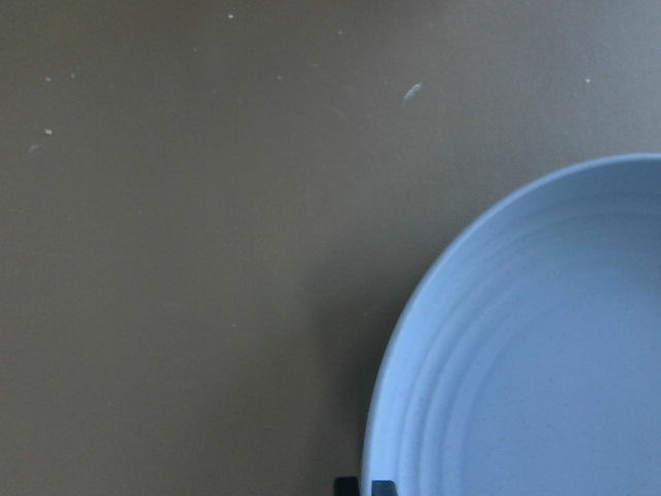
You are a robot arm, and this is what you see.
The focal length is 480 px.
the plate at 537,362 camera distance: 18.3 cm
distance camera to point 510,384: 18.0 cm
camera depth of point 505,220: 17.1 cm
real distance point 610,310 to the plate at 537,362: 3.7 cm
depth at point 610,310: 18.9 cm
